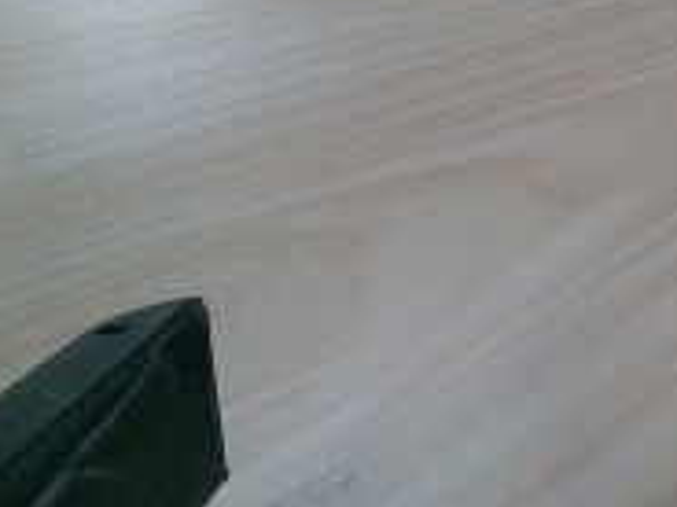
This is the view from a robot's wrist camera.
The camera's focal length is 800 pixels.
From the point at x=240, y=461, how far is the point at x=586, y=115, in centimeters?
12 centimeters
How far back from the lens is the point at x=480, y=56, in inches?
8 inches
